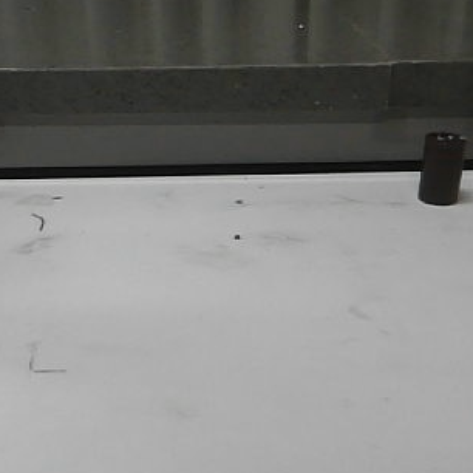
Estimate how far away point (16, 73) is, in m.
0.619
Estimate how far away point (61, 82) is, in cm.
61.9
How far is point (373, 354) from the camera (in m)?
0.411
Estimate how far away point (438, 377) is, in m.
0.394
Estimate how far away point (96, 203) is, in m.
0.610
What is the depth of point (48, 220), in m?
0.583
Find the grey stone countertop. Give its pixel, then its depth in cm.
(8, 45), 125.5 cm
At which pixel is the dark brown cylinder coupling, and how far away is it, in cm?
(444, 152), 57.4 cm
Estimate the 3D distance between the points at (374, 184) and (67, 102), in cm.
26.3
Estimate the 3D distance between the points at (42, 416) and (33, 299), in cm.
11.7
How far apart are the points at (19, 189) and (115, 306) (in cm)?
21.4
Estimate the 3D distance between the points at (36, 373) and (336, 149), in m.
0.364
